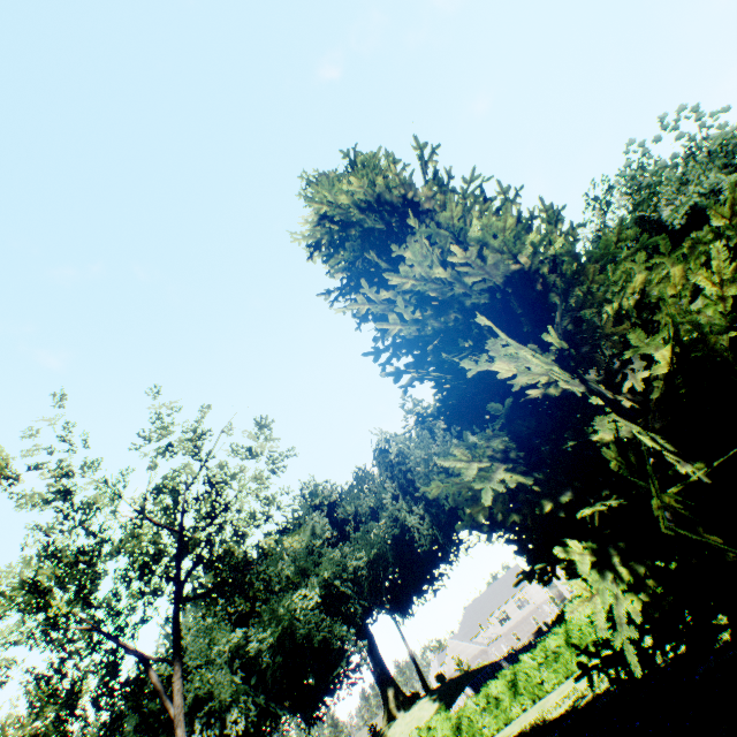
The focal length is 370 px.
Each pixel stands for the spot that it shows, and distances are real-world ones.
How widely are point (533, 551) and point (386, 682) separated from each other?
166ft

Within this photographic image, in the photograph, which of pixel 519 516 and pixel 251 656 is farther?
pixel 251 656

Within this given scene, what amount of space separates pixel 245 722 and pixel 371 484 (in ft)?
99.1

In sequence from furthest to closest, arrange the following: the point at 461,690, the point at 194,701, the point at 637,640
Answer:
the point at 461,690 → the point at 194,701 → the point at 637,640

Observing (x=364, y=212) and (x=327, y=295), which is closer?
(x=364, y=212)

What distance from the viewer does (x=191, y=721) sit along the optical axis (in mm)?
30766

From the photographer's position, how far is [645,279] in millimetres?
7031

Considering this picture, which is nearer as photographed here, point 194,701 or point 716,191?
point 716,191

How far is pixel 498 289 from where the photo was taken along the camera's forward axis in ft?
25.9

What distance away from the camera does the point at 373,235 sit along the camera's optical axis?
1274cm

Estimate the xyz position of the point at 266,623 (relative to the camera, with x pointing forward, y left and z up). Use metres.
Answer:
(34.59, 9.57, -23.95)

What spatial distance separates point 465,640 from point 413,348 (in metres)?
78.3

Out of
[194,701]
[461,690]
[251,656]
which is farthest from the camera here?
[461,690]

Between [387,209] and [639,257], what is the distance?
284 inches

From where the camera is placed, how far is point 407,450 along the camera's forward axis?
39375 millimetres

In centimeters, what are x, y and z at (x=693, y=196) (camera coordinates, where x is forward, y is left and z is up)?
(2295, -2026, 1072)

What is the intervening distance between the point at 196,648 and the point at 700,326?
144 ft

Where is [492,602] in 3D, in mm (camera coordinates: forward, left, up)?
(76938, -25846, -48927)

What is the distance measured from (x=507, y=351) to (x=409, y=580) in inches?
1989

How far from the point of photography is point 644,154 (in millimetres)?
27609

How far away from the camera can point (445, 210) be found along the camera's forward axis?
11.8m

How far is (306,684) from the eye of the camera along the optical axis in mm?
35625

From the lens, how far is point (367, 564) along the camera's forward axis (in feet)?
152
